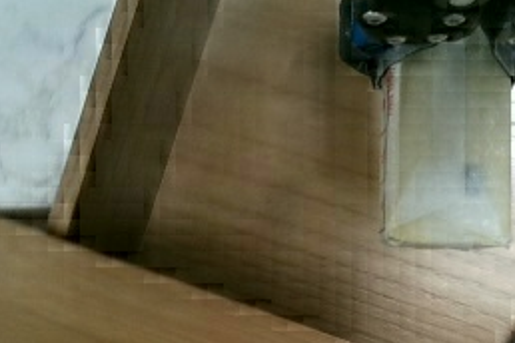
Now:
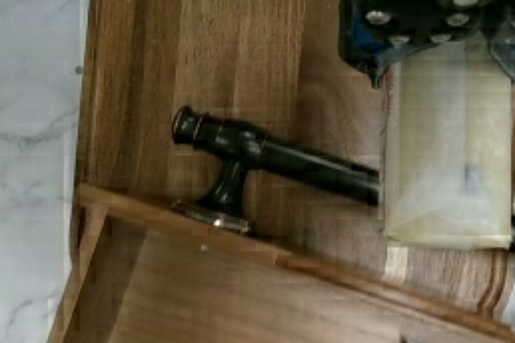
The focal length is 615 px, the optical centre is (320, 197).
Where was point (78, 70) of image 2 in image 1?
out of view
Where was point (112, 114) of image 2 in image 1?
out of view
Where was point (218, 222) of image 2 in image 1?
out of view
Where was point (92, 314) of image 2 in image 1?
out of view
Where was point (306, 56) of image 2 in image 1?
out of view
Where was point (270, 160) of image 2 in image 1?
out of view
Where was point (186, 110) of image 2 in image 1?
out of view
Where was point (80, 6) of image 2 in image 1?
out of view
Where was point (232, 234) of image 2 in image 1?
out of view
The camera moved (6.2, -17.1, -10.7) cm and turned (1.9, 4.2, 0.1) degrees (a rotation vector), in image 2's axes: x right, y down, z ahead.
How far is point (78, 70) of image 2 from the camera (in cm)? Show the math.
Same point in image 1: out of view, so can't triangulate
Estimated depth: about 45.3 cm
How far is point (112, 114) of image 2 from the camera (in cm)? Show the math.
Same point in image 1: out of view, so can't triangulate
Estimated depth: about 43.8 cm
